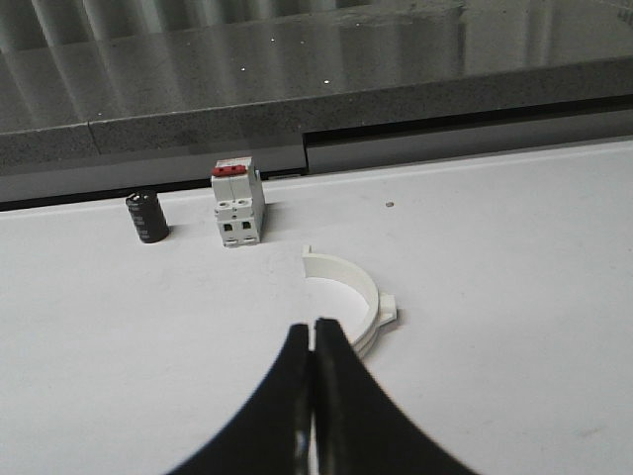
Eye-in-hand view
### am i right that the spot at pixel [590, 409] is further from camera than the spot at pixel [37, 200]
no

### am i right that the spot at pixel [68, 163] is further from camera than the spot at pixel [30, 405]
yes

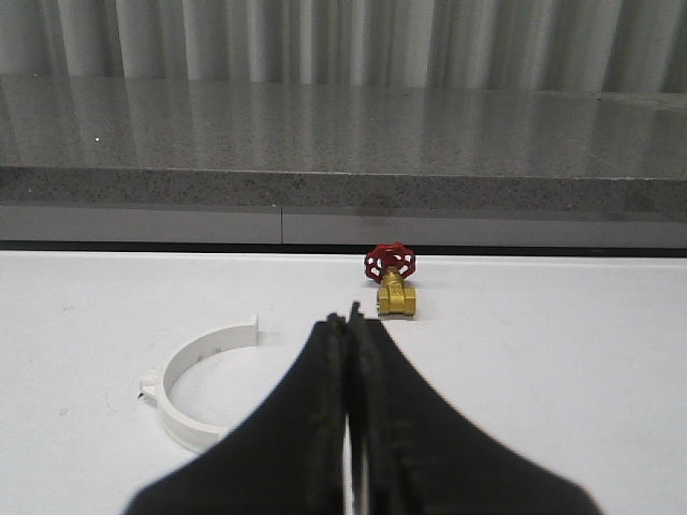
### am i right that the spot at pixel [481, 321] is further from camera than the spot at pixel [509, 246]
no

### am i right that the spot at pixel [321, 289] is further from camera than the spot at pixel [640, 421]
yes

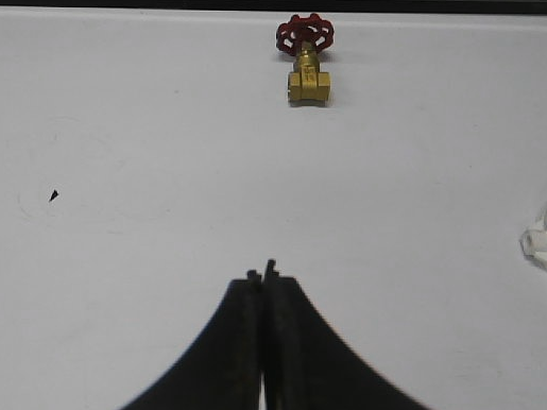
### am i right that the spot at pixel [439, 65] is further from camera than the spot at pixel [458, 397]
yes

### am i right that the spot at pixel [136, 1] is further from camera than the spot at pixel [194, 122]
yes

